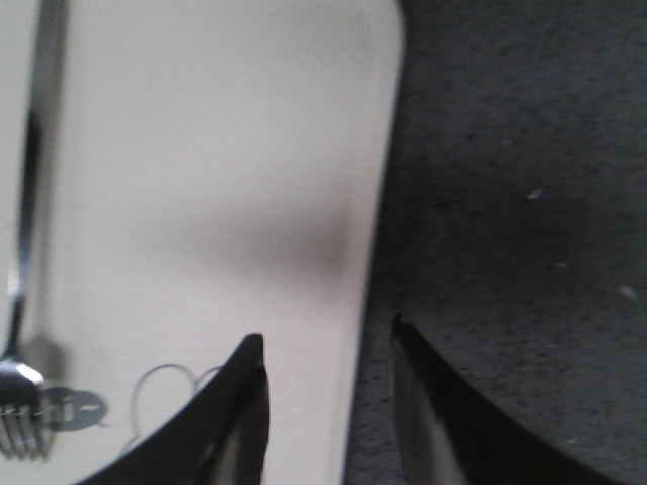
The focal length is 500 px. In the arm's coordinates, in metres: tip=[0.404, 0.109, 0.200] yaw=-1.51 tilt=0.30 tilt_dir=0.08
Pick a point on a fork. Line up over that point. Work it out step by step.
Fork: pixel (23, 418)
Going straight down, the gripper lands at: (332, 298)
Error right in the image ≈ -0.125 m
Error up in the image ≈ -0.044 m
Image right, in the arm's axes = (cos(yaw), sin(yaw)) = (cos(-1.51), sin(-1.51)) = (0.061, -0.998)
Image up, in the arm's axes = (-sin(yaw), cos(yaw)) = (0.998, 0.061)
Move = error right × image right + error up × image up = -0.125 × (0.061, -0.998) + (-0.044) × (0.998, 0.061) = (-0.052, 0.122) m
Target = tip + move = (0.404, 0.109) + (-0.052, 0.122) = (0.352, 0.231) m
Length of the move = √((-0.052)² + 0.122²) = 0.133 m
Lined up before the move (within 0.02 m)? 0.133 ≥ 0.02, so no
